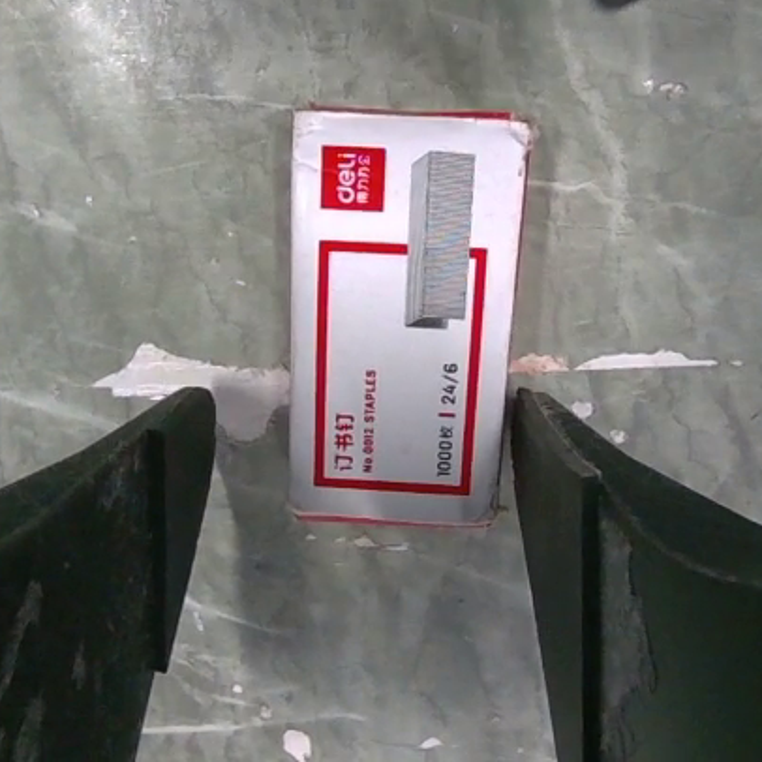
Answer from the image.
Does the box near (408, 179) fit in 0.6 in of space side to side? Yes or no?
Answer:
no
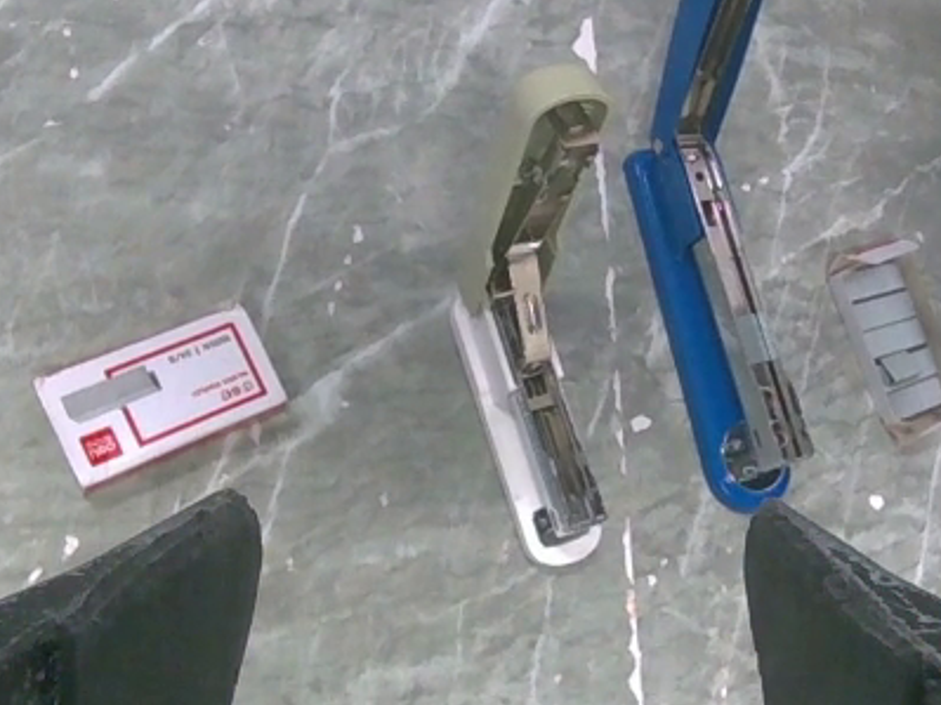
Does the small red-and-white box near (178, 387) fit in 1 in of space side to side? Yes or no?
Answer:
no
